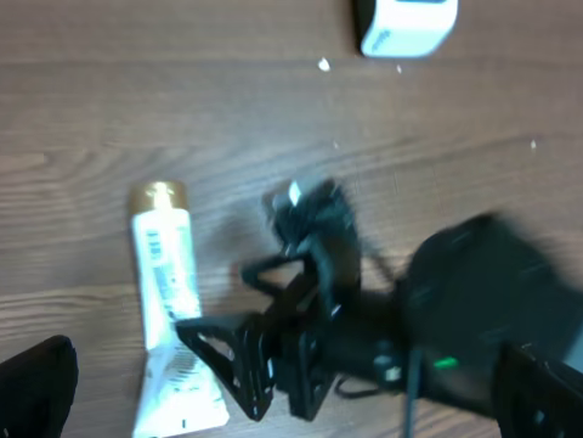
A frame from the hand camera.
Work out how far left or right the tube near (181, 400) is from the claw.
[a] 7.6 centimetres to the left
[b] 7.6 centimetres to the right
a
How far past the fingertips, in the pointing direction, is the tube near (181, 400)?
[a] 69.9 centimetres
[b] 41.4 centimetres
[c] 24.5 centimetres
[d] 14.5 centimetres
d
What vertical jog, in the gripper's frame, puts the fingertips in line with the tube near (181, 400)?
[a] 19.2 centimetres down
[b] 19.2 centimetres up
a
